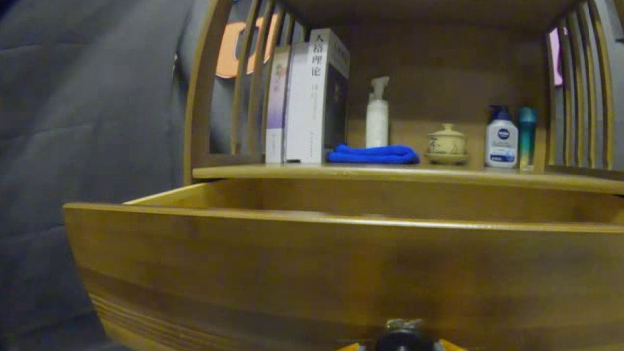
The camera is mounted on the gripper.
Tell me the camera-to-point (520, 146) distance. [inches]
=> Looks like 20.6 inches.
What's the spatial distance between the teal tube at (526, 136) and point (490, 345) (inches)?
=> Looks like 21.8 inches.
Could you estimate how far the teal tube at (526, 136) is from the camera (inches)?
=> 20.2 inches or so.
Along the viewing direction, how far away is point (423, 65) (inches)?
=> I'd estimate 23.5 inches.
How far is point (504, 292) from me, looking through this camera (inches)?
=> Its depth is about 4.3 inches.
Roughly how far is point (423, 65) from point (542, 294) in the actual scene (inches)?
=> approx 23.7 inches
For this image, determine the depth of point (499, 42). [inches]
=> Close to 21.0 inches.
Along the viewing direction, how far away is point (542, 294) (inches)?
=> 4.1 inches.
